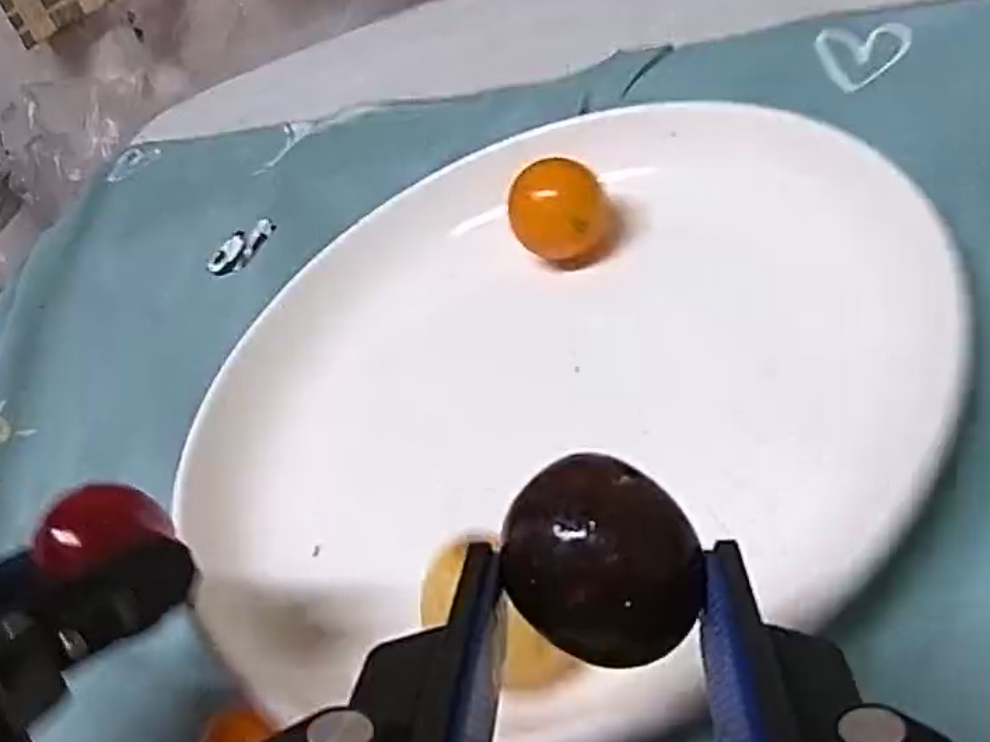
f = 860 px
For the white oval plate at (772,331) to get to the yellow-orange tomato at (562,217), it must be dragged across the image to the left.
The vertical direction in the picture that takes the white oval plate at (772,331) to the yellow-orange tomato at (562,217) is up.
